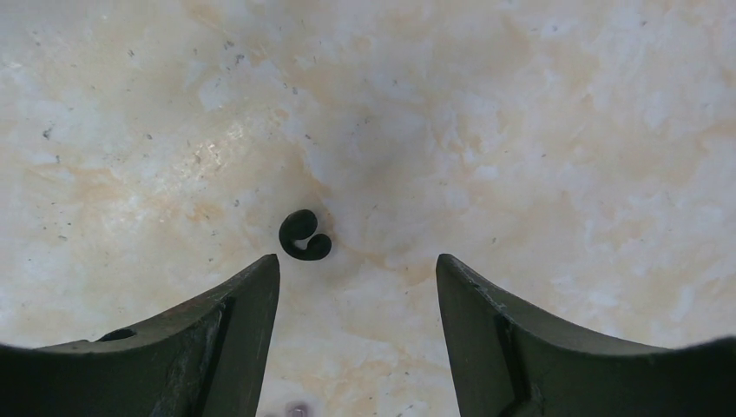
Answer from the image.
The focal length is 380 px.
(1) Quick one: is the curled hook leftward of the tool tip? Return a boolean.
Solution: true
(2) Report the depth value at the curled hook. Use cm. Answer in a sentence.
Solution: Relative to the camera, the curled hook sits at a depth of 18.6 cm.
